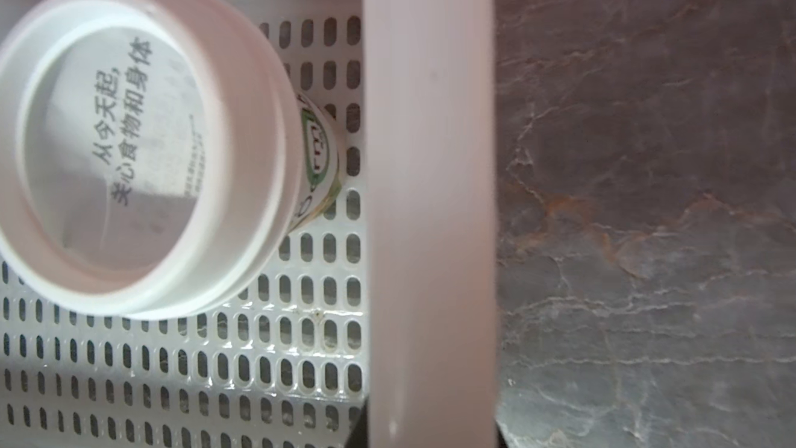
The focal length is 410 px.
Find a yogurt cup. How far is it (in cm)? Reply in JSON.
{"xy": [157, 156], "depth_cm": 9.1}
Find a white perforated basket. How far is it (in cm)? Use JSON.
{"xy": [49, 427], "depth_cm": 18.7}
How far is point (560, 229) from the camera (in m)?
0.152
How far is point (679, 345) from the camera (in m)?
0.146
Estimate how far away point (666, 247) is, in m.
0.146
